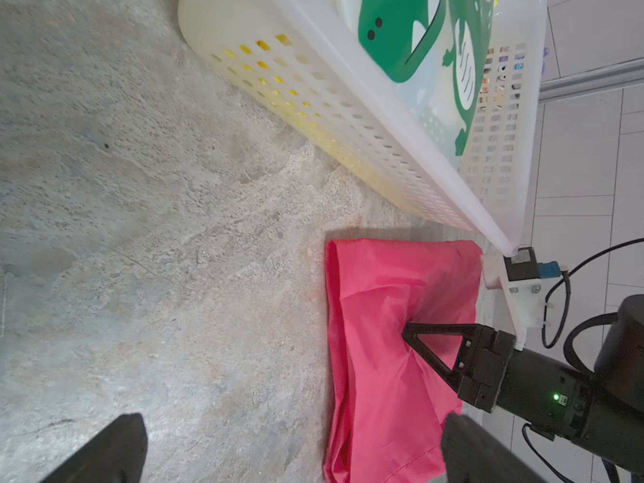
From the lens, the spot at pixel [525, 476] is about 7.0 cm away.
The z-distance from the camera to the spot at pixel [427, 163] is 15.1 cm.
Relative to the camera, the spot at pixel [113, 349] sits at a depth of 14.6 cm.
